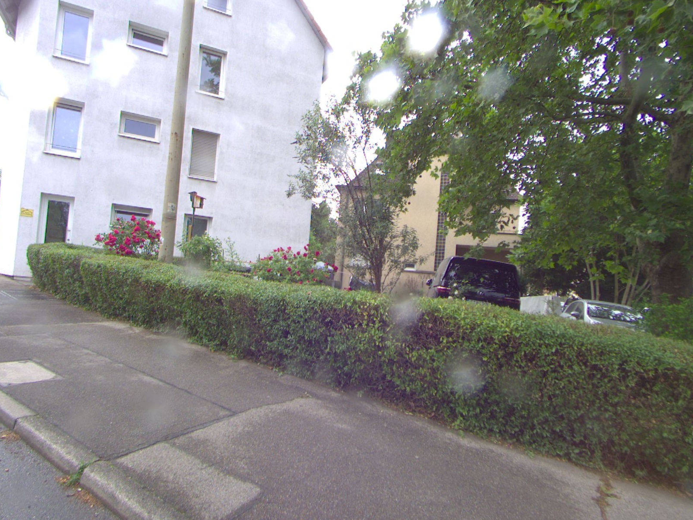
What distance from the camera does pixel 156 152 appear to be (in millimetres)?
13254

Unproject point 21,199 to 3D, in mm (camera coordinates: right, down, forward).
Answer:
(-9192, -1638, 11669)

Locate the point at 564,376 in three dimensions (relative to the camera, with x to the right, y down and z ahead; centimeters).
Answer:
(172, 89, 346)

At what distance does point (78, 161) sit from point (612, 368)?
1387 centimetres

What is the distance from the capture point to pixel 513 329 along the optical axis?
12.1ft

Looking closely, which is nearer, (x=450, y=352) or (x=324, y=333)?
(x=450, y=352)

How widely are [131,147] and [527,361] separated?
13.0 meters

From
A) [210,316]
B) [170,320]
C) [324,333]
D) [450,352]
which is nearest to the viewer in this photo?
[450,352]

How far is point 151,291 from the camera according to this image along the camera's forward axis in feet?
21.7

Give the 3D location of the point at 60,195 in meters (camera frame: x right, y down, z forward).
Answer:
(-8.35, -1.82, 12.09)

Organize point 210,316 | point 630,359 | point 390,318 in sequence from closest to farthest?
point 630,359 → point 390,318 → point 210,316

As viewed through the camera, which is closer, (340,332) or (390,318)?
(390,318)

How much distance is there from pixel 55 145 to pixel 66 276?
6.12m

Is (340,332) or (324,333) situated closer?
(324,333)

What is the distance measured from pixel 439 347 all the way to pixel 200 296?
11.7 feet

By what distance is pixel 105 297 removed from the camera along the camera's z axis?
756cm

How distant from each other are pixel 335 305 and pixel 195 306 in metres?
2.40

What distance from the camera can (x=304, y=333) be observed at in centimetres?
497

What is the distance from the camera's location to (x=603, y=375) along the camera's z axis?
3.39 m

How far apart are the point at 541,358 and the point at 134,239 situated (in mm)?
8473

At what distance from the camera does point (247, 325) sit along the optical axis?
215 inches

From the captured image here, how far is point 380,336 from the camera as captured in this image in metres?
4.33

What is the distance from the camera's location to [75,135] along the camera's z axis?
12679 mm
